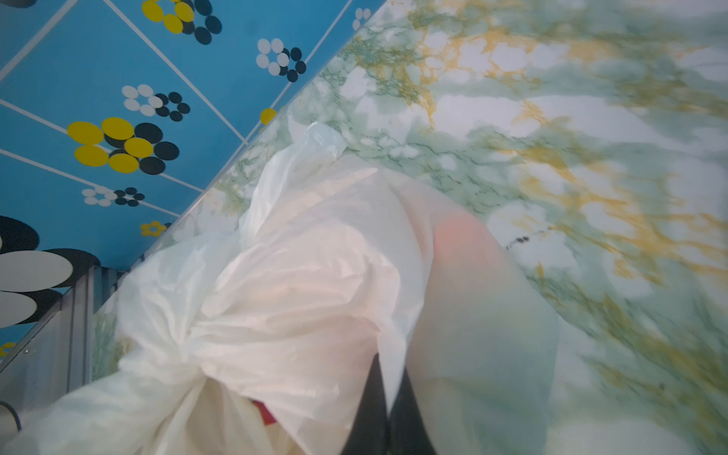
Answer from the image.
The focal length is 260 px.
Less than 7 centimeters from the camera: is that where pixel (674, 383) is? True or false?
false

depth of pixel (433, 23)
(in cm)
28.8 centimeters

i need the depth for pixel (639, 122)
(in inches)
6.9 inches

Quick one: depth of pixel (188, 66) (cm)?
32.3 centimeters

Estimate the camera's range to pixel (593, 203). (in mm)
171 millimeters

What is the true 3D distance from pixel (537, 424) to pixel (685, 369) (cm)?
7.9 centimeters

